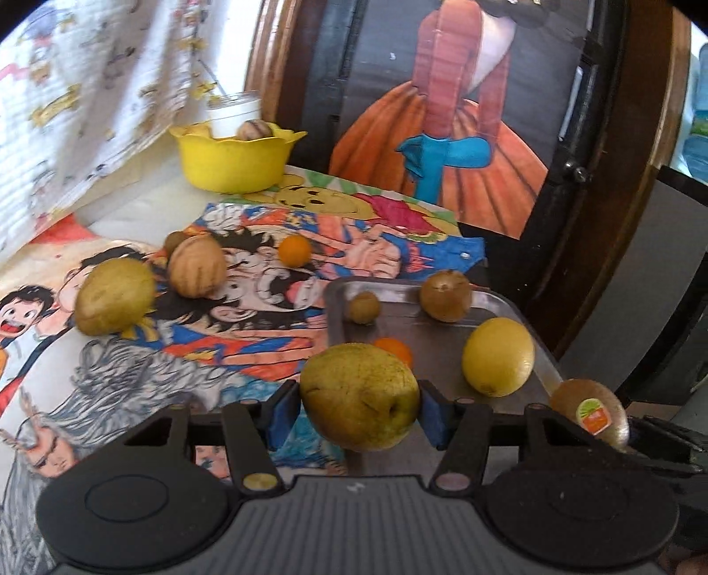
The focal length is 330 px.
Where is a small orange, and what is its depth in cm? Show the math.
Pixel: (293, 250)
Edge pixels: (278, 251), (311, 251)
Size in pixels = 311 - 278 = 33 px
Physical size ~ 3.4 cm
Distance from the camera = focal length * physical size / size in pixels = 330 * 3.4 / 33 = 34.0 cm
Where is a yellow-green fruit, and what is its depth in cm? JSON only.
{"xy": [359, 396], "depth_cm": 11.6}
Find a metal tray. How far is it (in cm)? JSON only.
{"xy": [436, 344], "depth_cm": 27.4}
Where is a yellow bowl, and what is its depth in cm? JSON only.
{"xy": [227, 164], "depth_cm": 40.6}
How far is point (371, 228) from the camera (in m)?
0.400
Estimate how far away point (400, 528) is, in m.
0.045
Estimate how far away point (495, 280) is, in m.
0.992
